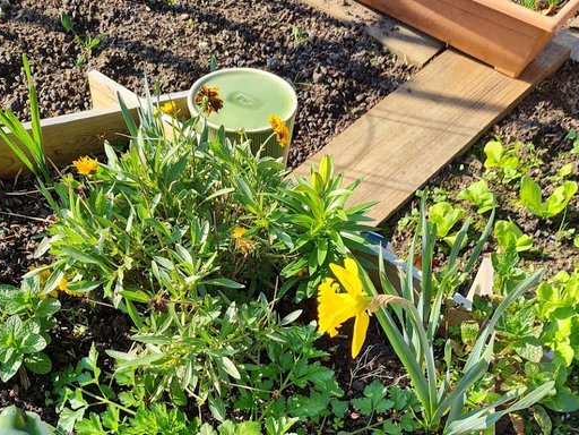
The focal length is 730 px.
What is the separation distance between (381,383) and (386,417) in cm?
9

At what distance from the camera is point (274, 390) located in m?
1.78

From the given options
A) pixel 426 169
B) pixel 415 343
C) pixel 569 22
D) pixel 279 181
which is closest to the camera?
pixel 415 343

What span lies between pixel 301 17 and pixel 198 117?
4.30ft

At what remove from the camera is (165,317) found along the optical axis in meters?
1.70

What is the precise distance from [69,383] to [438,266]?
118 cm

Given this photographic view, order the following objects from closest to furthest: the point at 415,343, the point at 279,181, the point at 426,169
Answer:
the point at 415,343 → the point at 279,181 → the point at 426,169

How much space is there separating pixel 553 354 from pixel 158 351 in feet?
3.40

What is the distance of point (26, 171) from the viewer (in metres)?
2.27

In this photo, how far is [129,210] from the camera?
73.7 inches

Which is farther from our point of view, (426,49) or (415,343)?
(426,49)

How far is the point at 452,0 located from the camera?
2758mm

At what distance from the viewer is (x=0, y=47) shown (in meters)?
2.65

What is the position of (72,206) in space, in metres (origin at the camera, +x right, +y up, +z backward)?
(-0.49, 0.02, -1.68)

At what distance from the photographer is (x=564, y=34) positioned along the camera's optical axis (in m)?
3.01

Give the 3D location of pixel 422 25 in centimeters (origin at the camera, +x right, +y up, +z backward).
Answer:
(54, 77, -293)

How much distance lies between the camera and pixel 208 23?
288 centimetres

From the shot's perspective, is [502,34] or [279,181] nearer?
[279,181]

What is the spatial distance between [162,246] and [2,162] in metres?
0.76

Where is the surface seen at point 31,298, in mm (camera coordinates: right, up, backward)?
(-600, -188, -1714)

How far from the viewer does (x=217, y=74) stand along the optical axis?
2.23 metres

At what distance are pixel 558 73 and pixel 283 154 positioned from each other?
1328mm
